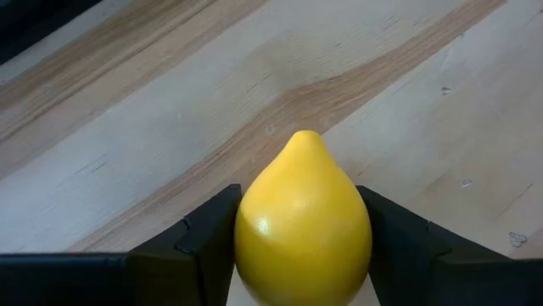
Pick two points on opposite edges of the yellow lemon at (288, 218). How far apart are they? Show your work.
Physical span ~ 3.9 cm
Edge pixels: (237, 218), (368, 218)
Apparent span = 368 - 237 = 131 px
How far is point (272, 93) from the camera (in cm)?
11.4
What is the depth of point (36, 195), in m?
0.106
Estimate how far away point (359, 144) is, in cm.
11.5
